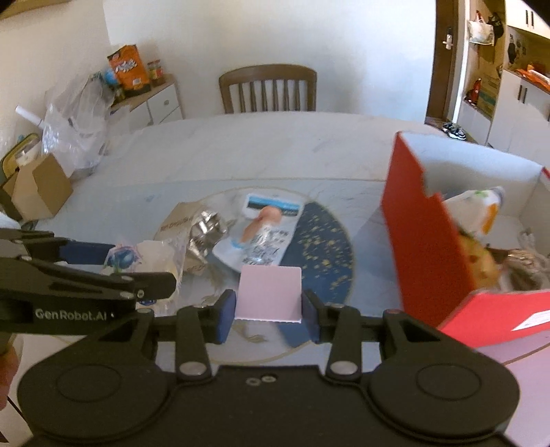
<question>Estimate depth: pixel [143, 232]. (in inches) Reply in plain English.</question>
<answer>From the lens, pixel [143, 232] is about 12.8 inches away.</answer>
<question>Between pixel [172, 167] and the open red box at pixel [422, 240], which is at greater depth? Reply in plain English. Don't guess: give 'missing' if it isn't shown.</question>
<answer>As for pixel [172, 167] and the open red box at pixel [422, 240], the farther away is pixel [172, 167].</answer>
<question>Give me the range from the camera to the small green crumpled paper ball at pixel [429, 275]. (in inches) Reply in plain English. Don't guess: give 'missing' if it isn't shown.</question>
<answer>missing</answer>
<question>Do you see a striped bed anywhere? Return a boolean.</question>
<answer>false</answer>
